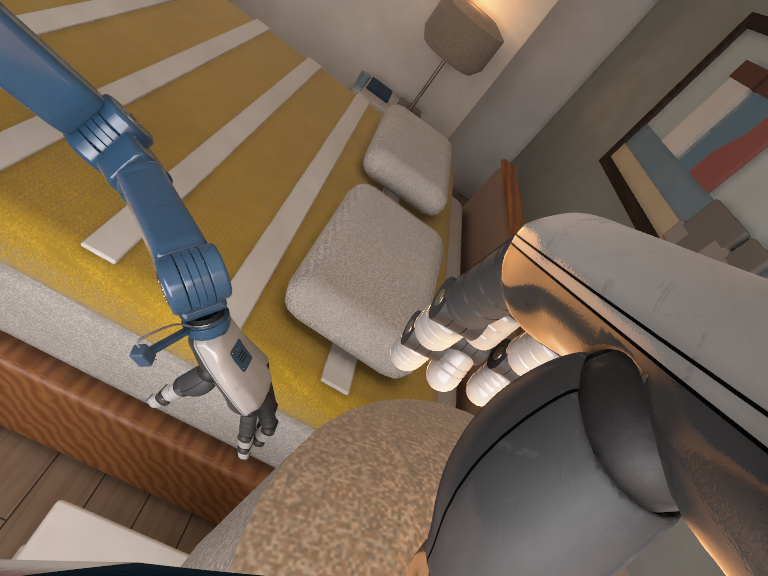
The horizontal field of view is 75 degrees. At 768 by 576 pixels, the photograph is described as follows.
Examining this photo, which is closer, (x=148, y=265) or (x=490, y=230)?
(x=148, y=265)

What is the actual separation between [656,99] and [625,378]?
3.127 meters

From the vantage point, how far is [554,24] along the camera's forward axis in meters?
3.547

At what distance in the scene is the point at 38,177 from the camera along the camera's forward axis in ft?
3.655

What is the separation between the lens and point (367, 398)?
4.123 ft

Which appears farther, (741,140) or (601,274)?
(741,140)

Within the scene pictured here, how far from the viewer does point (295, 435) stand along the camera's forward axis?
1.312 metres

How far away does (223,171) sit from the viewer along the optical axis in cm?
152.1

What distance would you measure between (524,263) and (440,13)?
10.223ft

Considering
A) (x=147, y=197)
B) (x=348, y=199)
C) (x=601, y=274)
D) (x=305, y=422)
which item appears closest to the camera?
(x=601, y=274)

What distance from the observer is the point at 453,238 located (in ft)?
8.190

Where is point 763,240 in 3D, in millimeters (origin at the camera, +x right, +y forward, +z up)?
(1176, 1554, 147)

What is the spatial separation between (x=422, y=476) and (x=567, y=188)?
293.3cm

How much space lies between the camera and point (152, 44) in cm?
176.1

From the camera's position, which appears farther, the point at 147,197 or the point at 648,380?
the point at 147,197

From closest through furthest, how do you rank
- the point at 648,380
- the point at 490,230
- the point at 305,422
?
the point at 648,380 < the point at 305,422 < the point at 490,230

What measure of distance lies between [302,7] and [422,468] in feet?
11.079

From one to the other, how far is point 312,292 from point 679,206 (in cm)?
156.9

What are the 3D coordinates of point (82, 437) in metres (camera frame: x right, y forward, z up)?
(-0.823, 1.368, -0.408)

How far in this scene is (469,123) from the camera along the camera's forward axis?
13.222 feet

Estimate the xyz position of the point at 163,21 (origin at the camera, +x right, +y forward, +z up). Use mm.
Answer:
(-843, 1917, 1019)

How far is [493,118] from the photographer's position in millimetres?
3981

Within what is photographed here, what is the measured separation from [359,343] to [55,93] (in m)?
0.781
